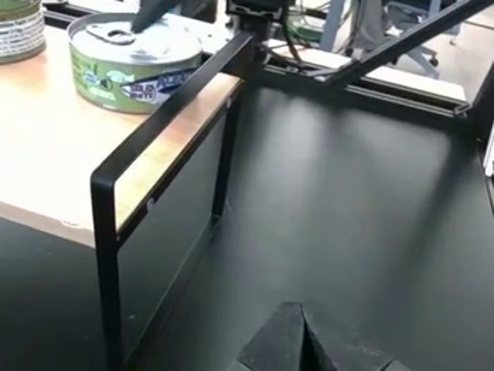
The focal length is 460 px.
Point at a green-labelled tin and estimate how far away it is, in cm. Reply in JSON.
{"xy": [132, 65], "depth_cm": 26.9}
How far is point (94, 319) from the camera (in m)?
0.347
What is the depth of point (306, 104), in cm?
65.9
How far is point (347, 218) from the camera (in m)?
0.481
